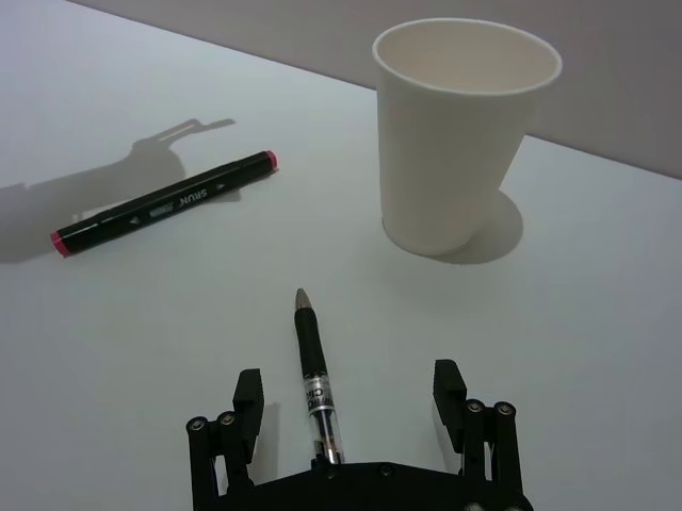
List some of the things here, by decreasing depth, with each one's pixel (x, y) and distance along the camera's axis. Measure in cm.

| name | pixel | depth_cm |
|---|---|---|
| black marker | [143, 211] | 27.6 |
| black pen | [323, 421] | 19.0 |
| white paper cup | [458, 99] | 17.9 |

